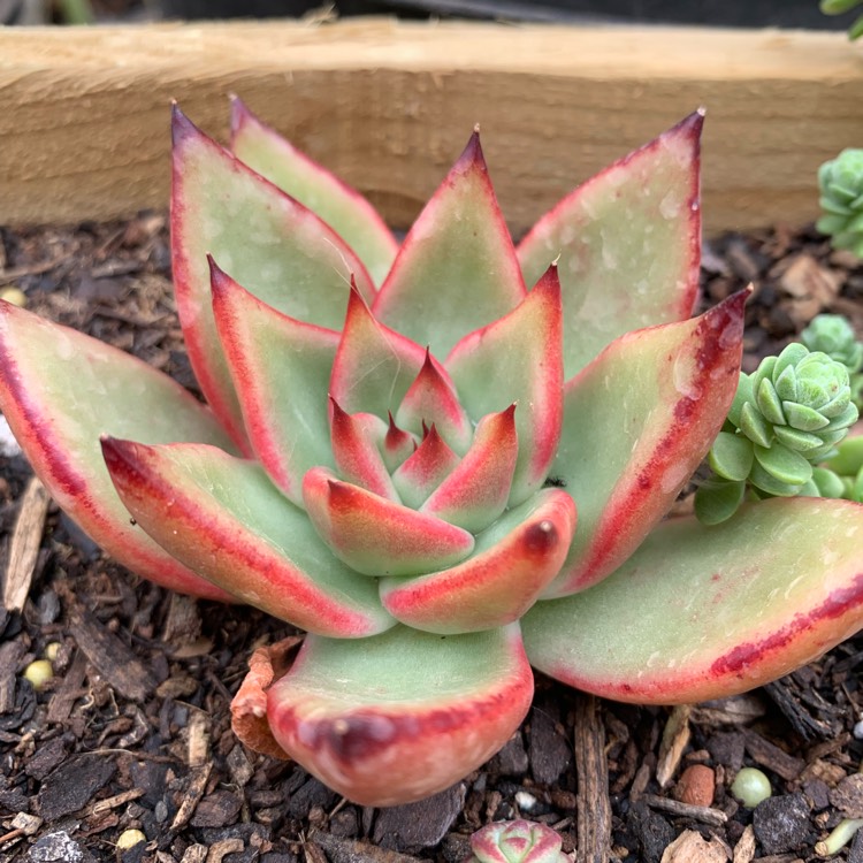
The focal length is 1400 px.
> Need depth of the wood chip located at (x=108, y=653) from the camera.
The camera sees the wood chip located at (x=108, y=653) at a depth of 0.317 m.
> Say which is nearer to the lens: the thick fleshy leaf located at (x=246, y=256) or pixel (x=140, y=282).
Measured from the camera, the closer of the thick fleshy leaf located at (x=246, y=256) and pixel (x=140, y=282) is the thick fleshy leaf located at (x=246, y=256).
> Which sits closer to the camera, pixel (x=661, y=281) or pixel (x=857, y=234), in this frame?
Between pixel (x=661, y=281) and pixel (x=857, y=234), the one that comes first in depth is pixel (x=661, y=281).
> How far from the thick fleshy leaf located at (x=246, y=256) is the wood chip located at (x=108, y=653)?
The distance separating the wood chip located at (x=108, y=653) and the thick fleshy leaf located at (x=246, y=256) is roughly 0.095 m.
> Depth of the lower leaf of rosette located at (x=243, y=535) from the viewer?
As far as I can tell, the lower leaf of rosette located at (x=243, y=535) is 0.258 m from the camera.
